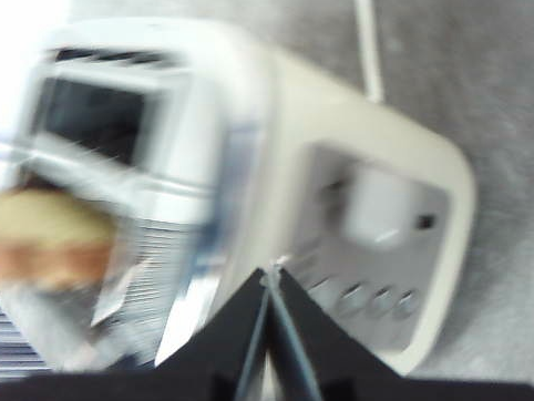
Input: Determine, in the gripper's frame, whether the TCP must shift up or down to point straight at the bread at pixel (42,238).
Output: Go down.
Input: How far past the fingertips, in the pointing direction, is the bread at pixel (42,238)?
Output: 7.2 centimeters in the pointing direction.
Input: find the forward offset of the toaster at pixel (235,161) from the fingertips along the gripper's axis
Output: Around 4.0 centimeters forward.
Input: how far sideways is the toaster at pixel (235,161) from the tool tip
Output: About 1.3 centimeters left, I think.
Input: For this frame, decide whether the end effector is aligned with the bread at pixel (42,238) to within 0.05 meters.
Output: No.
